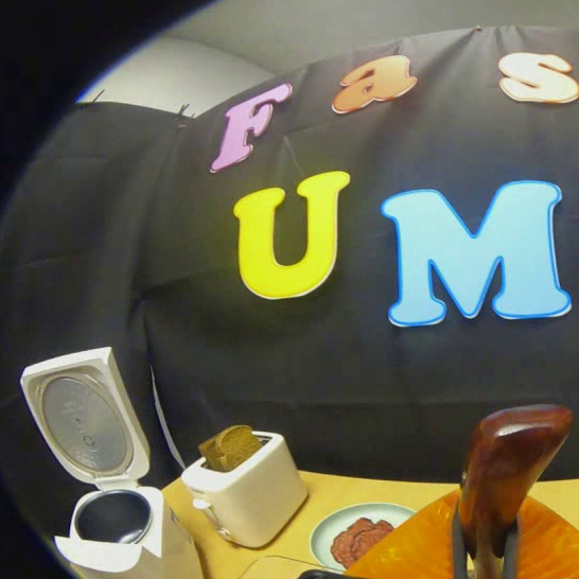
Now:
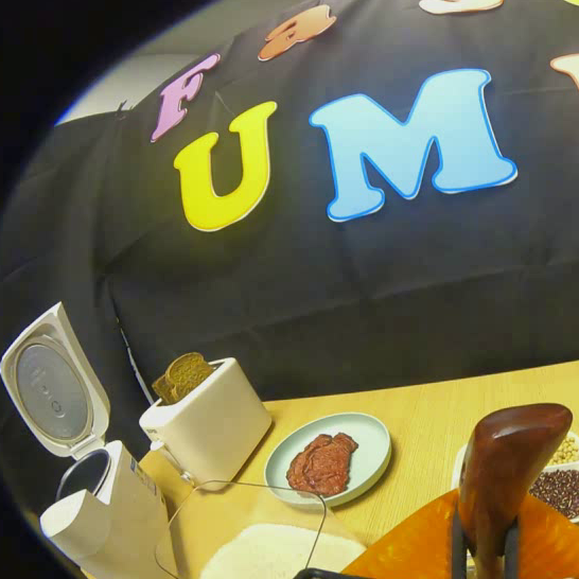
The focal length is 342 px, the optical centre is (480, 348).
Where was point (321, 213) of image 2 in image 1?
[382, 313]
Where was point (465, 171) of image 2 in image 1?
[524, 298]
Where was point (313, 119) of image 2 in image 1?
[385, 207]
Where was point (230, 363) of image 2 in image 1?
[278, 440]
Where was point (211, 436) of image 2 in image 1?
[255, 503]
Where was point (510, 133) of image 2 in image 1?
[570, 262]
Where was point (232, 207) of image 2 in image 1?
[292, 280]
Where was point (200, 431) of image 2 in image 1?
[246, 498]
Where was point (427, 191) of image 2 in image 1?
[487, 313]
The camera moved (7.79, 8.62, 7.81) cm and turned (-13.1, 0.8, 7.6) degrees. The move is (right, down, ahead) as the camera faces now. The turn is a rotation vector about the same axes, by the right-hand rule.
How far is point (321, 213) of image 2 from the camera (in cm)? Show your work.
Match in image 1: (382, 313)
Lens distortion: too large to triangulate
Estimated depth ≈ 55.1 cm
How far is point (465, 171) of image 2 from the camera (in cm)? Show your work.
Match in image 1: (524, 298)
Lens distortion: too large to triangulate
Estimated depth ≈ 51.9 cm
